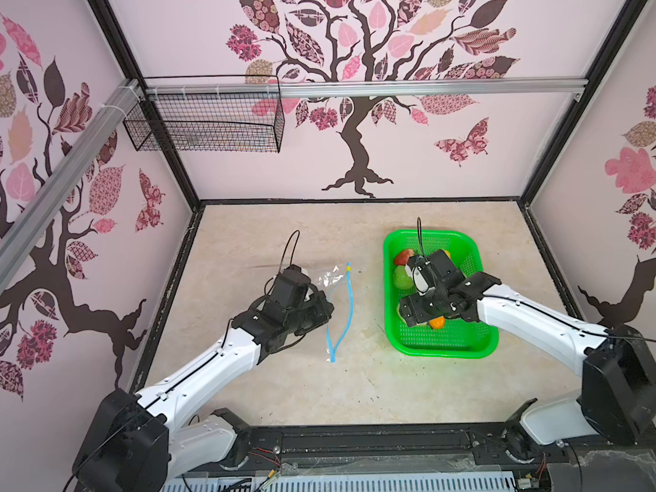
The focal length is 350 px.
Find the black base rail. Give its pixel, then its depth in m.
(597, 462), 0.739 m
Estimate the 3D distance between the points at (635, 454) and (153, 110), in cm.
142.4
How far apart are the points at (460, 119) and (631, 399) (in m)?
0.831
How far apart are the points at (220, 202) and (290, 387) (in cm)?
72.2
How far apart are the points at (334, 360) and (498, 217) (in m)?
0.763
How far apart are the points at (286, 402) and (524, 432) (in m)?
0.508
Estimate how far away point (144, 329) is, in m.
0.986
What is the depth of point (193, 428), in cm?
57.5
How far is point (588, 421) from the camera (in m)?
0.477
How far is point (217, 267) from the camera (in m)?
1.079
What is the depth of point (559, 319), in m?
0.507
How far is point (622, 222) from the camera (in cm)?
84.7
